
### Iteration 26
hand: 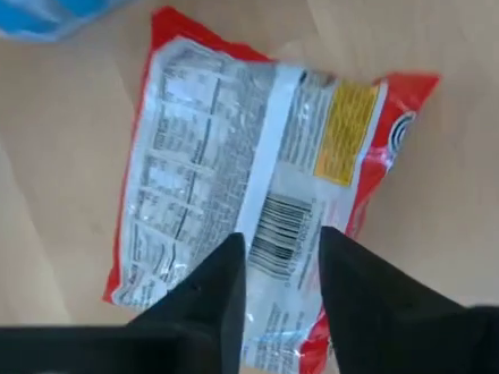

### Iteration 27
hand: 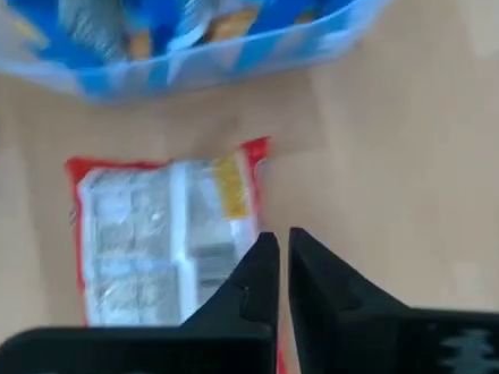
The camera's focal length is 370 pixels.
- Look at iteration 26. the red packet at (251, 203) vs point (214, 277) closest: Point (214, 277).
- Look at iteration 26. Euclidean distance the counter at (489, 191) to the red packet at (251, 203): 9.1 cm.
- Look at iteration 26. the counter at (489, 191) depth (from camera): 14.0 cm.
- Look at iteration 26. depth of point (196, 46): 16.3 cm.
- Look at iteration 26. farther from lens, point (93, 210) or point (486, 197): Point (93, 210).
